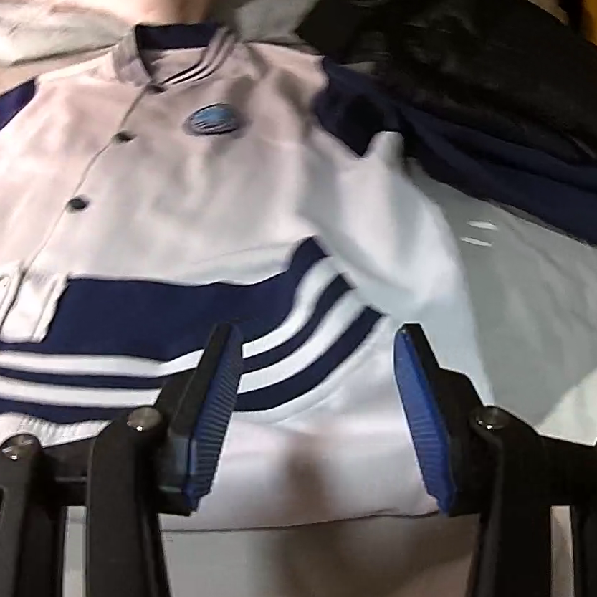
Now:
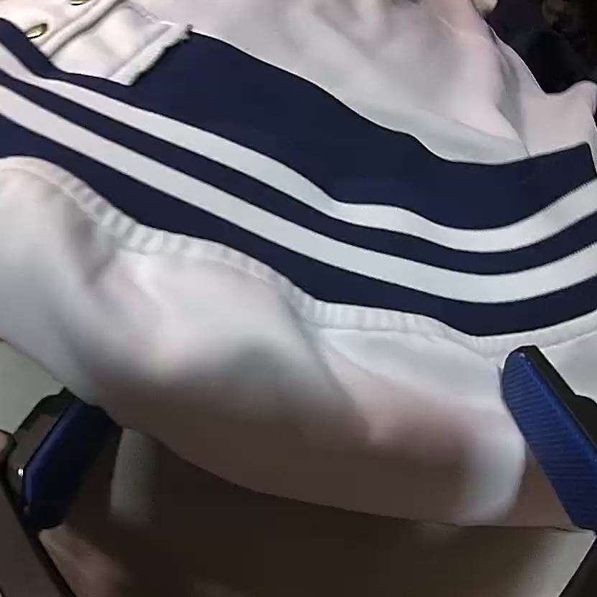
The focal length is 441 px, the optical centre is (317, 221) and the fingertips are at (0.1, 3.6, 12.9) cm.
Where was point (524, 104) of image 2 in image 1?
[339, 182]
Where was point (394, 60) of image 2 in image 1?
[217, 214]
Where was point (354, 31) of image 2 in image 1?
[184, 207]
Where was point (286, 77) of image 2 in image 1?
[131, 285]
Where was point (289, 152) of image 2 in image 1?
[133, 344]
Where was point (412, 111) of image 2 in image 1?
[227, 256]
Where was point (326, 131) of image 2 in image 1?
[158, 312]
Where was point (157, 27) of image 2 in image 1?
[50, 284]
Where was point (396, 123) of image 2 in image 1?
[210, 276]
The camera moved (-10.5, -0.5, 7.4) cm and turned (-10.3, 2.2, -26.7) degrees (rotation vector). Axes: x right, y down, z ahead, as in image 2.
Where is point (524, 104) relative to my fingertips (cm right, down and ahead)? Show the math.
Match in image 1: (339, 182)
Lens distortion: too large to triangulate
Depth ≈ 24.4 cm
Right of the camera ≈ 12.7 cm
Down from the camera ≈ -7.2 cm
From the fingertips = (right, down, depth) - fingertips = (12.7, -7.2, 24.4) - (0.1, 3.6, 12.9) = (12.6, -10.8, 11.5) cm
Between the fingers? no
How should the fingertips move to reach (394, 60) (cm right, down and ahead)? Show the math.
Match in image 1: (217, 214)
Lens distortion: small
Without the rotation = (217, 214) rotated by (10.3, -2.2, 26.7) degrees = (229, 86)
Shift in x = 229 - 394 = -165 px
Pixels from centre = 229 - 317 = -88 px
Depth = (focal length * move right - pixels from centre * move ahead) / shift = (441 * (-10.5) - (-88) * 7.4) / (-165) = (-4630.5 - (-651.2)) / (-165) = -3979.3 / (-165) = 24.1 cm
Right of the camera ≈ 4.5 cm
Down from the camera ≈ -9.3 cm
From the fingertips = (right, down, depth) - fingertips = (4.5, -9.3, 24.1) - (0.1, 3.6, 12.9) = (4.4, -12.9, 11.2) cm
Between the fingers? no
